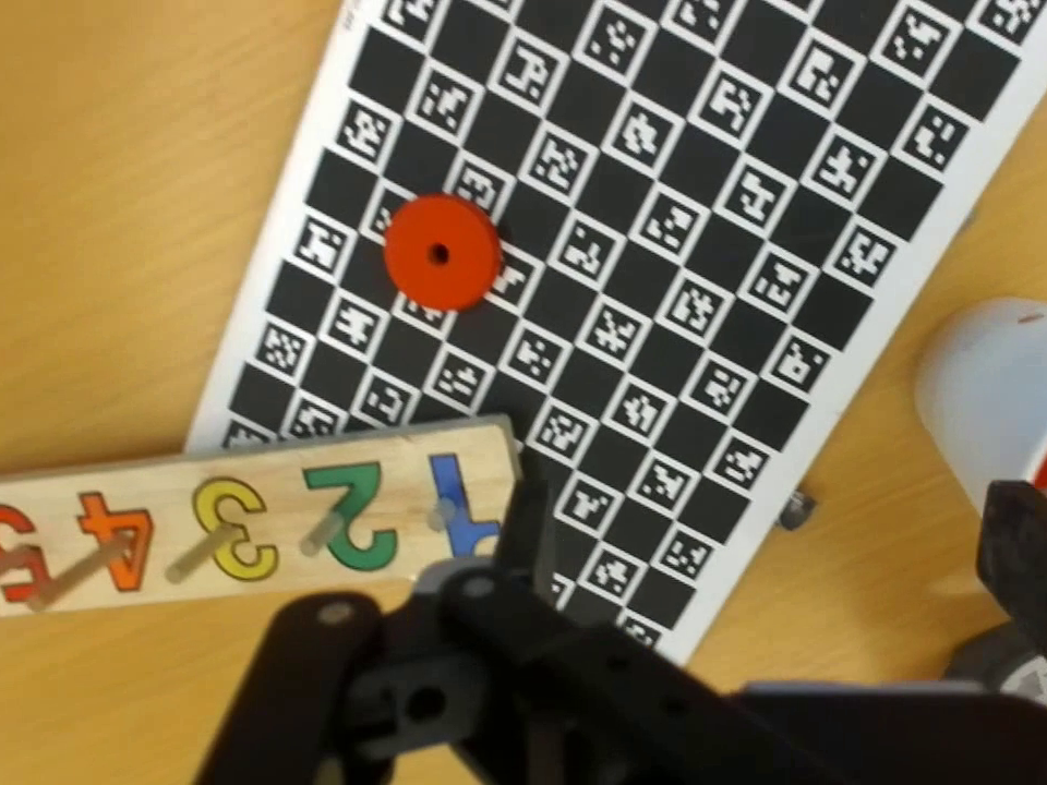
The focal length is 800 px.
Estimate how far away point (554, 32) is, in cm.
24.2
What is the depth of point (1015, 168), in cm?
26.4
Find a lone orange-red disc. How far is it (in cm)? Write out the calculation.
Pixel: (461, 254)
Edge pixels: (383, 252), (502, 252)
Size in the image = 502 - 383 = 119 px
True size ≈ 3.8 cm
Distance = focal length * true size / size in the image = 800 * 3.8 / 119 = 25.5 cm
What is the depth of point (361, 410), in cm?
28.2
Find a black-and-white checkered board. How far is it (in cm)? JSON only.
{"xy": [670, 222], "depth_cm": 25.6}
